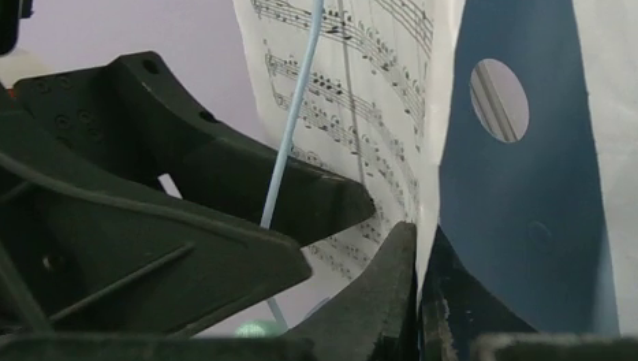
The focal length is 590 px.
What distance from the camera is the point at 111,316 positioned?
0.621ft

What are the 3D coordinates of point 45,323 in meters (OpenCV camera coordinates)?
(-0.075, 0.040, 0.181)

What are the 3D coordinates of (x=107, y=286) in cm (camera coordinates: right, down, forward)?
(-6.1, 3.1, 18.9)

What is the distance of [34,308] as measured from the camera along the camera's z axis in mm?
182

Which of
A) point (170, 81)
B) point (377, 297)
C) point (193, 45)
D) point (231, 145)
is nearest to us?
point (377, 297)

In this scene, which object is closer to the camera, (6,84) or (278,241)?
(278,241)

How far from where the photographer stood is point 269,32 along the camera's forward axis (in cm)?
23.5

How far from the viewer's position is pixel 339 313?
8.7 centimetres

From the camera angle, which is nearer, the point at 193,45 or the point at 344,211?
the point at 344,211

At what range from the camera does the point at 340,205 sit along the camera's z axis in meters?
0.21

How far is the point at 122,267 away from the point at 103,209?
1.8 cm

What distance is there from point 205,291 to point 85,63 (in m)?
0.58

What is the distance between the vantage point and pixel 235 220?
17.9 cm

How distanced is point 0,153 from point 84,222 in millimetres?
29

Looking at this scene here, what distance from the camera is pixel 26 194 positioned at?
19.1 centimetres

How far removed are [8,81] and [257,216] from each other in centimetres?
9.9

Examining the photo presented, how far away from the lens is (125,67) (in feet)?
0.83
